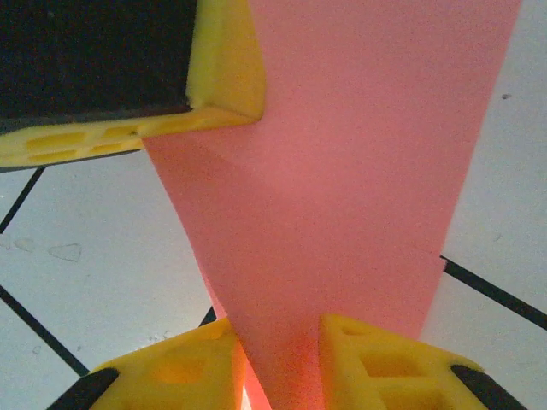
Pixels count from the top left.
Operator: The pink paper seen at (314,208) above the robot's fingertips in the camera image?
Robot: Yes.
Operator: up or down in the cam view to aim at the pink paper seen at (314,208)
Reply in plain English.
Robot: To aim directly at the pink paper, the end effector must shift, in its own camera frame, up.
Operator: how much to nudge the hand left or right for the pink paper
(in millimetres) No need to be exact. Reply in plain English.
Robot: The left/right displacement of the pink paper relative to the tool tip is 11 mm right.
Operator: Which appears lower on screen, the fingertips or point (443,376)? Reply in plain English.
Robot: Point (443,376) is lower in the picture.
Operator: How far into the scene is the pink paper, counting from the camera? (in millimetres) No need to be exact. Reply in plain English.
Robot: Along the camera's viewing axis, the pink paper is 111 mm out.
